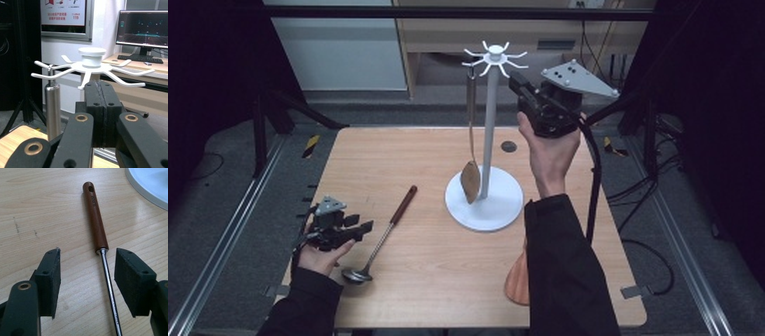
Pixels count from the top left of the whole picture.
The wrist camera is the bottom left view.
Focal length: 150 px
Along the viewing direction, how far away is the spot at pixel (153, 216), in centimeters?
Roughly 24.7 centimeters
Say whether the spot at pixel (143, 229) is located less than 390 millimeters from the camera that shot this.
Yes
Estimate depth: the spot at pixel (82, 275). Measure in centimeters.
Roughly 17.8 centimeters
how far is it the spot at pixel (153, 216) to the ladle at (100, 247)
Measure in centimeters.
Roughly 12.1 centimeters
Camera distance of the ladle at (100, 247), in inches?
Roughly 7.2 inches
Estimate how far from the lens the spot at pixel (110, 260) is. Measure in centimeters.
Roughly 19.5 centimeters
